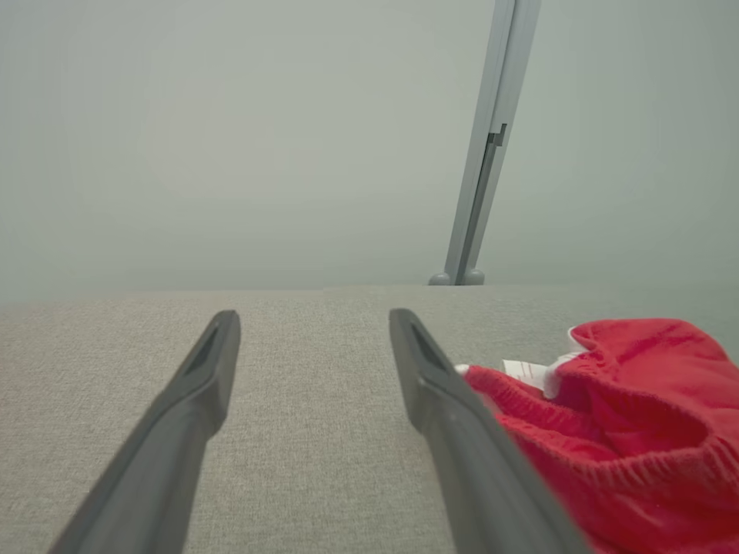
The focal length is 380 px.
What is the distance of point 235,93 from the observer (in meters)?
0.538

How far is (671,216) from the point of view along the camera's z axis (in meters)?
0.787

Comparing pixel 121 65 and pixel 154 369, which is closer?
pixel 154 369

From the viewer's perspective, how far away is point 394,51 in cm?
56.0

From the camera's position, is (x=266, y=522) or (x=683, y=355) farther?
(x=683, y=355)

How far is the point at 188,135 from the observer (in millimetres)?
547

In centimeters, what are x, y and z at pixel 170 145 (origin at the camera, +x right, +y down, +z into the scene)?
(-30.1, -20.0, 54.7)

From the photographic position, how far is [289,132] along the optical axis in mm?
577

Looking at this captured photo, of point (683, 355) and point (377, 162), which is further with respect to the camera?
point (377, 162)

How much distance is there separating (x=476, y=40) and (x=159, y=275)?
2.060ft

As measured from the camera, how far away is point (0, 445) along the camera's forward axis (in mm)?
185

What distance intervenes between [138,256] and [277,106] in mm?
343

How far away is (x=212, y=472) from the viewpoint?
187 millimetres

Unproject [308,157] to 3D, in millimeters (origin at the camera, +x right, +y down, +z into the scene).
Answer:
(-97, -189, 599)

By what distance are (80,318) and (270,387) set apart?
21.6 centimetres

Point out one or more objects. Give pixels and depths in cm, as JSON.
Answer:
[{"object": "wall", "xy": [215, 155], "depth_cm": 56.7}]

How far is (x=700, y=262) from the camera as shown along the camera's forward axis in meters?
0.855

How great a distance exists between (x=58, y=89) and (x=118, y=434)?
0.540m
